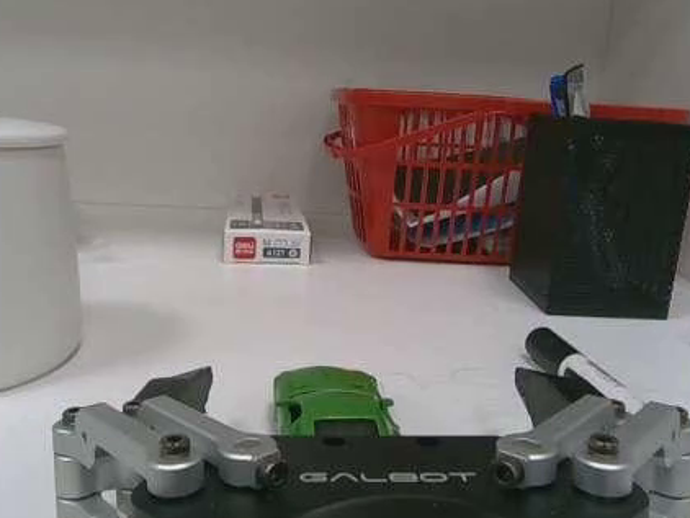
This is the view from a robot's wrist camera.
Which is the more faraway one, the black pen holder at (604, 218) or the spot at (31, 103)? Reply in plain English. The spot at (31, 103) lies farther out.
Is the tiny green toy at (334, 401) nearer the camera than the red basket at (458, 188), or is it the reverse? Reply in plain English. The tiny green toy is closest.
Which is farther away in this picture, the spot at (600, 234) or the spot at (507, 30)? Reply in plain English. The spot at (507, 30) is further away.
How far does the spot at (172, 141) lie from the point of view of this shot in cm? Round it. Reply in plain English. I'd estimate 57 centimeters.
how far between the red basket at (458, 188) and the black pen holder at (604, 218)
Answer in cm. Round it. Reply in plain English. Approximately 11 centimeters.
